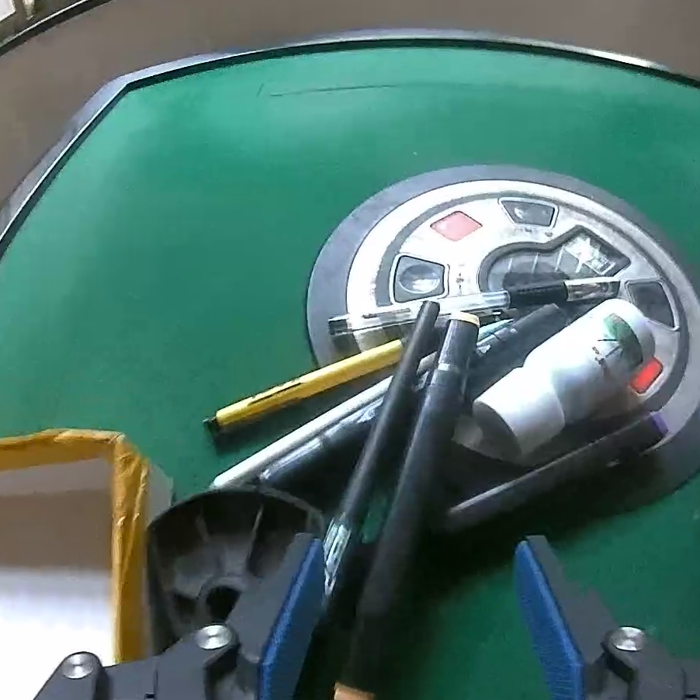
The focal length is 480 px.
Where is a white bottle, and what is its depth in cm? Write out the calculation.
Location: (591, 359)
Opposite edges: (541, 343), (591, 412)
Size in pixels = √((591 - 541)² + (412 - 343)²) = 85 px
Physical size ≈ 3.2 cm
Distance from the camera = focal length · physical size / size in pixels = 480 · 3.2 / 85 = 18.1 cm
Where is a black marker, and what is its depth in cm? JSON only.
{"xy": [445, 391], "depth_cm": 16.5}
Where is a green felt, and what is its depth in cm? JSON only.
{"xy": [147, 296], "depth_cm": 22.7}
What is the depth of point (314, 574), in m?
0.11
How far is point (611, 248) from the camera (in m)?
0.24
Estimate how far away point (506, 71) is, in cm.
37.2
